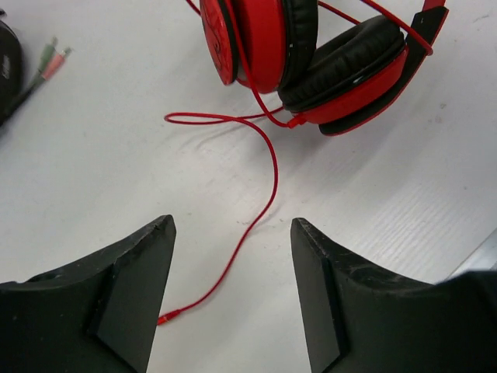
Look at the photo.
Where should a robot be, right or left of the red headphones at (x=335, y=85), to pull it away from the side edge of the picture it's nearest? Left
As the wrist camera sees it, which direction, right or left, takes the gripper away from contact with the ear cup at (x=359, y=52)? Left
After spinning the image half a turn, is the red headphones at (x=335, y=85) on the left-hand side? Yes
